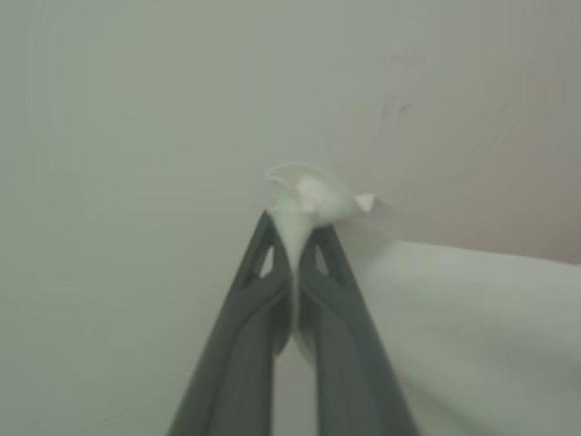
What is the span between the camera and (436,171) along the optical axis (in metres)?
0.302

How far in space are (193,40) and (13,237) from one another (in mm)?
198

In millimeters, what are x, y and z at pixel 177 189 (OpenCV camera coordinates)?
(-78, -20, 316)

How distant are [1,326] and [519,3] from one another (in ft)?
1.449

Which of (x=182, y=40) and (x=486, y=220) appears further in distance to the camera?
(x=486, y=220)

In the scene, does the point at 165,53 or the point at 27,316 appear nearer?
the point at 165,53

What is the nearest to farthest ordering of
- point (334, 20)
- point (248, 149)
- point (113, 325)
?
point (334, 20), point (248, 149), point (113, 325)

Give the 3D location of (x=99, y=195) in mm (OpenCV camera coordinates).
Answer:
(-134, -16, 321)

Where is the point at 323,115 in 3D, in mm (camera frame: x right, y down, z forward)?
(21, -67, 292)

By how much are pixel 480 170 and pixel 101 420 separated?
369 millimetres

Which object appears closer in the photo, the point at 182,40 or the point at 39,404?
the point at 182,40

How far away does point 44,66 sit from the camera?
290 mm

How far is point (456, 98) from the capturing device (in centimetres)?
28.3

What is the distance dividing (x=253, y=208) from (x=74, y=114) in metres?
0.134

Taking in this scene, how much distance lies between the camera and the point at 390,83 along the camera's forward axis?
0.924 feet

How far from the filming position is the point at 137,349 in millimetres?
369

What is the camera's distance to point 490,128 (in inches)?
11.37

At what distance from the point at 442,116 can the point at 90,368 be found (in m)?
0.335

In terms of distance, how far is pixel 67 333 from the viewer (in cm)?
36.7

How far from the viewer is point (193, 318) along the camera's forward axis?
0.355 m

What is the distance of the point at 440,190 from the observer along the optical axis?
0.306 m

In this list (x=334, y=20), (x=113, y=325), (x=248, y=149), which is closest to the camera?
(x=334, y=20)

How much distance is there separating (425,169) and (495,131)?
52 millimetres
